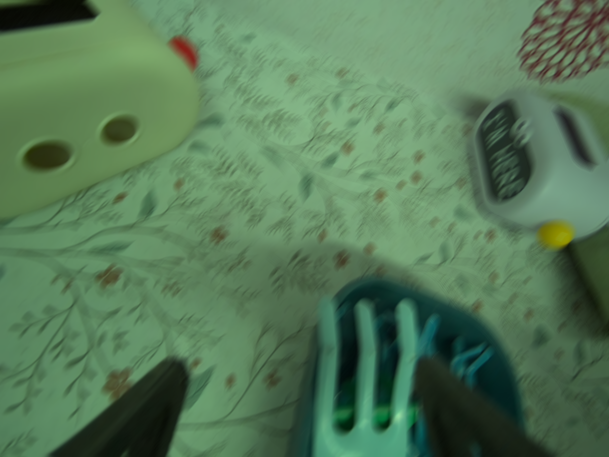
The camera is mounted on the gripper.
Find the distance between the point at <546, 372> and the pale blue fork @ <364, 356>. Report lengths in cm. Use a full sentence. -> distance from the point at <546, 372> to the pale blue fork @ <364, 356> is roughly 27 cm
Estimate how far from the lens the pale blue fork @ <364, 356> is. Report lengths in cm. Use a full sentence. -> From the viewpoint of this photo, the pale blue fork @ <364, 356> is 16 cm away.
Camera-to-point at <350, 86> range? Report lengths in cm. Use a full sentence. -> The picture puts the point at <350, 86> at a depth of 39 cm.
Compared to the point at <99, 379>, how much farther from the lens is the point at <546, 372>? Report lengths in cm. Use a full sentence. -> The range offset of the point at <546, 372> beyond the point at <99, 379> is 10 cm.
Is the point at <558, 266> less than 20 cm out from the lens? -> nope
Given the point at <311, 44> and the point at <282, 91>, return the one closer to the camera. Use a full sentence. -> Between the point at <311, 44> and the point at <282, 91>, the one more in the foreground is the point at <282, 91>.
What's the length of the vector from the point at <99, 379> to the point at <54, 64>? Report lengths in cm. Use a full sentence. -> The 3D distance between the point at <99, 379> and the point at <54, 64> comes to 19 cm.
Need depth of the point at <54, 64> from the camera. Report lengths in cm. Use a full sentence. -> From the lens, the point at <54, 64> is about 15 cm away.
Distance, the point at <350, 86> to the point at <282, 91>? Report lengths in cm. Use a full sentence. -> As the crow flies, the point at <350, 86> to the point at <282, 91> is 11 cm.
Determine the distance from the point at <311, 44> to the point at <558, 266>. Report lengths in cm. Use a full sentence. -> Taking depth into account, the point at <311, 44> and the point at <558, 266> are 49 cm apart.
